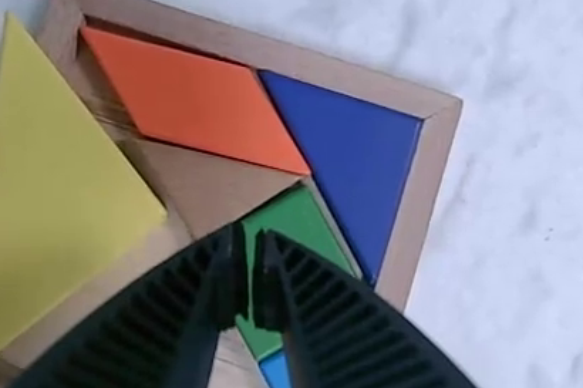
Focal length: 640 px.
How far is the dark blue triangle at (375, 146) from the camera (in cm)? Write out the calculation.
Physical span ≈ 3.6 cm
Edges: (314, 179), (423, 121)
Span in the image = √((423 − 314)² + (179 − 121)²) = 123 px
Distance = focal length × physical span ÷ span in the image = 640 × 3.6 ÷ 123 = 18.7 cm
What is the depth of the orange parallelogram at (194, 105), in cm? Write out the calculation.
Physical span ≈ 2.6 cm
Edges: (184, 147), (206, 57)
Span in the image = √((206 − 184)² + (147 − 57)²) = 93 px
Distance = focal length × physical span ÷ span in the image = 640 × 2.6 ÷ 93 = 17.9 cm
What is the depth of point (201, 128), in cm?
18.3
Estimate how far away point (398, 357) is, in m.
0.09
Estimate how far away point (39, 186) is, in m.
0.17
